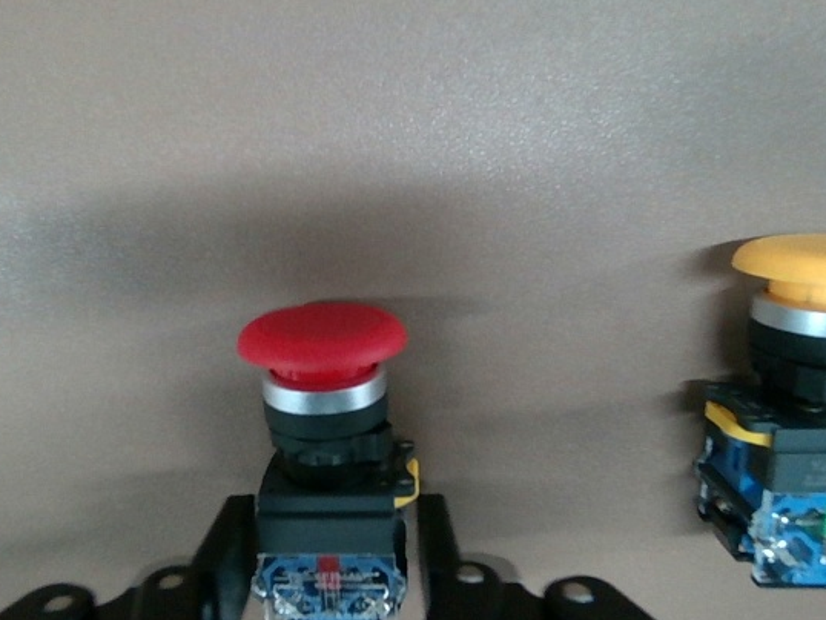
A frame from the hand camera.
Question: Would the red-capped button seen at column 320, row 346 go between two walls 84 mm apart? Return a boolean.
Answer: true

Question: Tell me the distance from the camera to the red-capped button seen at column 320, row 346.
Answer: 127 mm

